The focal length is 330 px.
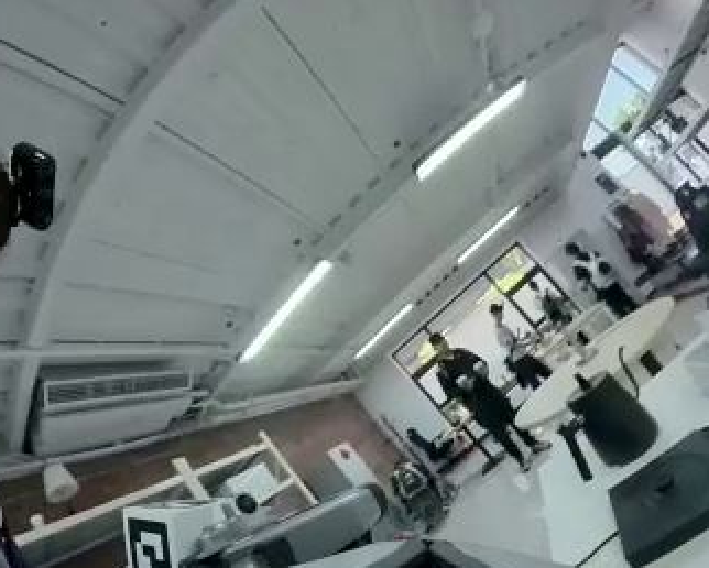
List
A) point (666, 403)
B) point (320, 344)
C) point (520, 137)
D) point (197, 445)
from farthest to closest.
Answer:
1. point (320, 344)
2. point (520, 137)
3. point (197, 445)
4. point (666, 403)

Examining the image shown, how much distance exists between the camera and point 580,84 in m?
3.33

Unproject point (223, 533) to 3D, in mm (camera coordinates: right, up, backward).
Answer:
(-97, -158, -181)

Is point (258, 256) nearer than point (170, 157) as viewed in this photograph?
No

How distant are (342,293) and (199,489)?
264.3cm

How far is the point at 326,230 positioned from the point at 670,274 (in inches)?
211.08

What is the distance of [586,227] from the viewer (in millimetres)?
4970

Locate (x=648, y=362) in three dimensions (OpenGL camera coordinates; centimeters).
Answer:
(132.6, -28.5, -112.0)

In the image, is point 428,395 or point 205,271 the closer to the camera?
point 205,271

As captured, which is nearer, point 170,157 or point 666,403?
point 666,403

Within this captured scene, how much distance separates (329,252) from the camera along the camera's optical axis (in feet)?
10.12

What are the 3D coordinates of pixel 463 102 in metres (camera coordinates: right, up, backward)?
(0.879, 1.647, -2.814)

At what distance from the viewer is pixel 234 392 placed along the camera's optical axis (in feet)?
13.32

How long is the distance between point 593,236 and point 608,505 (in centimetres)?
596.5

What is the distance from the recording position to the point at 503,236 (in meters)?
5.29

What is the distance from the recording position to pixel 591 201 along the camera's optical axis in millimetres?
5025

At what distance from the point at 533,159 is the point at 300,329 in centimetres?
388.8

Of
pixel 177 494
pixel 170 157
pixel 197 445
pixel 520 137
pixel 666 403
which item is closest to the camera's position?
pixel 666 403

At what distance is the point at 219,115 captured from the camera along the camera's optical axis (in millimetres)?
1806

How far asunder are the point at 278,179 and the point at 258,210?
265 millimetres

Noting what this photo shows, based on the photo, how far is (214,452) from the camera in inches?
126.78

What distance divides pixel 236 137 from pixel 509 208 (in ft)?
13.38

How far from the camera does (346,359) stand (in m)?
5.06
